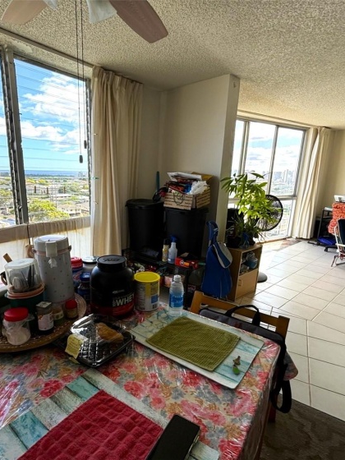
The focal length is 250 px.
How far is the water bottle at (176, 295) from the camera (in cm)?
115.4
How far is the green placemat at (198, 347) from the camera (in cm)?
94.0
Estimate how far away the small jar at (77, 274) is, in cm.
123.9
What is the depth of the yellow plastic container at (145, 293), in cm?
114.4
